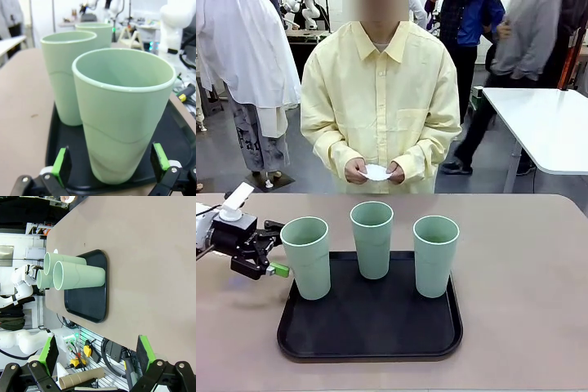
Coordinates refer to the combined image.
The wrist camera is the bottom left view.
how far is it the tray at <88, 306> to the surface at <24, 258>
Approx. 153.2 in.
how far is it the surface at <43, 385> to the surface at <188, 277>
Approx. 12.4 in.
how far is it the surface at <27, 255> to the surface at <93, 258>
Approx. 148.1 in.
